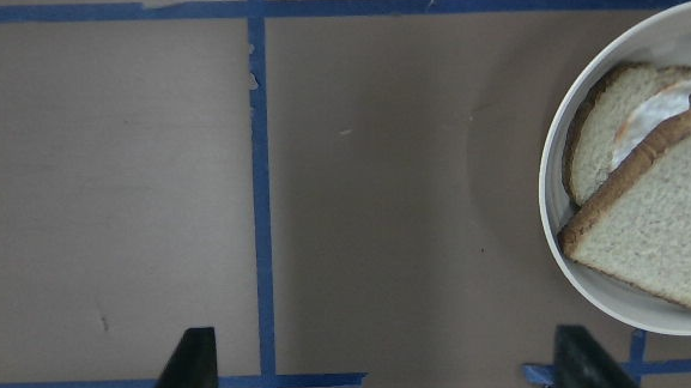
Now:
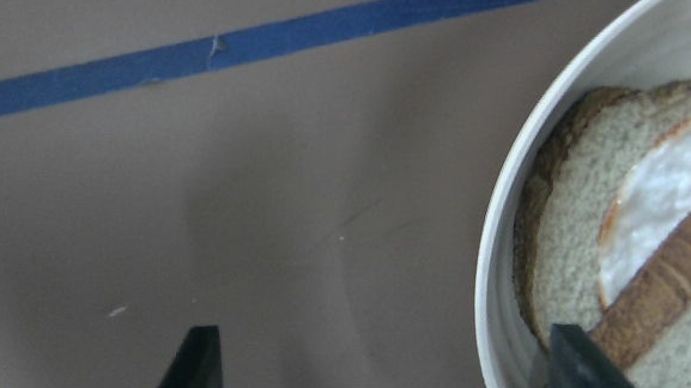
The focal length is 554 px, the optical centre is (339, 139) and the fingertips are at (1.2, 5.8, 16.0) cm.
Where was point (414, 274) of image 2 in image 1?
[505, 149]
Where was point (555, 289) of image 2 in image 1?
[585, 164]
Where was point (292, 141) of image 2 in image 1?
[457, 60]
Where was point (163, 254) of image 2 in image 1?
[376, 105]
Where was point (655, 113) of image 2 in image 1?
[657, 77]
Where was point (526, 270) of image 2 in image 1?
[571, 150]
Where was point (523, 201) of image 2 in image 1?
[576, 114]
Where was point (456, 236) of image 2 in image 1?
[533, 132]
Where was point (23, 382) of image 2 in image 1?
[286, 160]
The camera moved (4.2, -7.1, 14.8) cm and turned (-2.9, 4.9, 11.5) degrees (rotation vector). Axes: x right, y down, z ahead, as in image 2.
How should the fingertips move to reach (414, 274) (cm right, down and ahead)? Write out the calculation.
In image 1: (505, 149)
Lens distortion: small
Without the rotation = (505, 149) rotated by (2.9, -4.9, -11.5) degrees = (451, 93)
Disparity in y = 93 - 274 = -181 px
Pixels from centre = 93 - 139 = -46 px
Depth = (focal length × move down - pixels from centre × move ahead) / disparity = (554 × (-7.1) - (-46) × 14.8) / (-181) = (-3933.4 - (-680.8)) / (-181) = -3252.6 / (-181) = 18.0 cm
Right of the camera = (x - centre x) × depth / focal length = (414 - 339) × 18.0 / 554 = 2.4 cm
Down from the camera = (y - centre y) × depth / focal length = (274 - 139) × 18.0 / 554 = 4.4 cm
From the fingertips = (right, down, depth) - fingertips = (2.4, 4.4, 18.0) - (1.2, 5.8, 16.0) = (1.2, -1.4, 2.0) cm
Between the fingers? no
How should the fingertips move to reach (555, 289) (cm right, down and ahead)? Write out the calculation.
In image 1: (585, 164)
Lens distortion: small
Without the rotation = (585, 164) rotated by (2.9, -4.9, -11.5) degrees = (528, 92)
Disparity in y = 92 - 289 = -197 px
Pixels from centre = 92 - 139 = -47 px
Depth = (focal length × move down - pixels from centre × move ahead) / disparity = (554 × (-7.1) - (-47) × 14.8) / (-197) = (-3933.4 - (-695.6)) / (-197) = -3237.8 / (-197) = 16.4 cm
Right of the camera = (x - centre x) × depth / focal length = (555 - 339) × 16.4 / 554 = 6.4 cm
Down from the camera = (y - centre y) × depth / focal length = (289 - 139) × 16.4 / 554 = 4.4 cm
From the fingertips = (right, down, depth) - fingertips = (6.4, 4.4, 16.4) - (1.2, 5.8, 16.0) = (5.2, -1.4, 0.4) cm
Between the fingers? no
